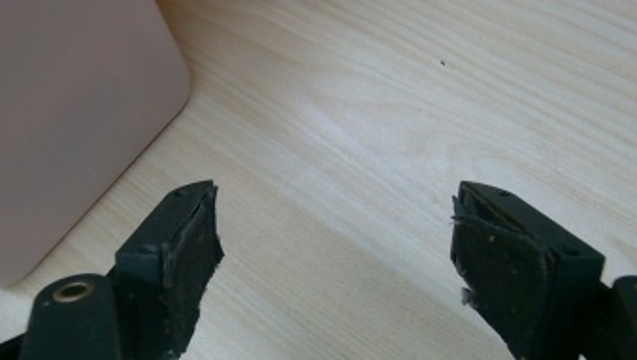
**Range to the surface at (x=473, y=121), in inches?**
8.4 inches

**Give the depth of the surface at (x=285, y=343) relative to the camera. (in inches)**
7.1 inches

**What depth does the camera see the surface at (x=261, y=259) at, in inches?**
7.6 inches

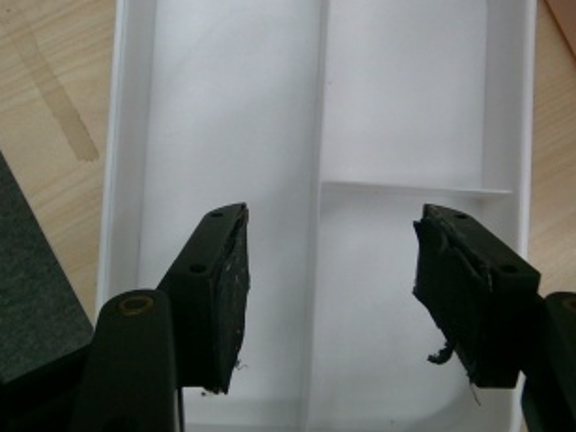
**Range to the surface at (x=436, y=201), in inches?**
7.0 inches

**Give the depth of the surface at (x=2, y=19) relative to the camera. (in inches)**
7.1 inches

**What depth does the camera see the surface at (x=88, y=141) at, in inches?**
7.0 inches

